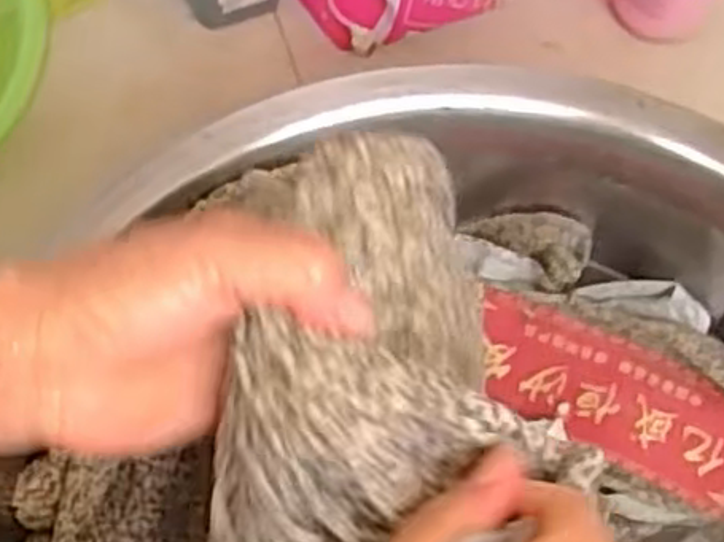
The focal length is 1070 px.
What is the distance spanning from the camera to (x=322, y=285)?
318mm

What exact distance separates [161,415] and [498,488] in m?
0.114

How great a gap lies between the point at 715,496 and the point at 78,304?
1.429 ft

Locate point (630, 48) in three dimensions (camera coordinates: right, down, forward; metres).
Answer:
(0.196, -0.162, 0.817)

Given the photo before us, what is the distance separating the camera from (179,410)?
0.352 m

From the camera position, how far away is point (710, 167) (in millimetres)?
608

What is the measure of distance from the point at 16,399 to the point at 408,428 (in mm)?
122

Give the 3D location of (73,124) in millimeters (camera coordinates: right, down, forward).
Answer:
(-208, -105, 768)

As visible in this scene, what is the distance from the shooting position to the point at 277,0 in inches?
31.16

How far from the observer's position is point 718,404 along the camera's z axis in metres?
0.634

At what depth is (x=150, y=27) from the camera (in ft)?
2.622

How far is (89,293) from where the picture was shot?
0.316m

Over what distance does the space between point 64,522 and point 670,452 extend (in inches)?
13.56

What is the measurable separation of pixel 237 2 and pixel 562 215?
0.282 metres

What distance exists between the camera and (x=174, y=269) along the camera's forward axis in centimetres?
31.8

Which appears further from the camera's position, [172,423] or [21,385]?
[172,423]

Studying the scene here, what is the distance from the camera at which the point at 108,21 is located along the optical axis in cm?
80.1

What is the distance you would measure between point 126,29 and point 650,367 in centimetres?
44.7

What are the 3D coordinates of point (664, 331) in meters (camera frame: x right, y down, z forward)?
(0.175, 0.036, 0.633)
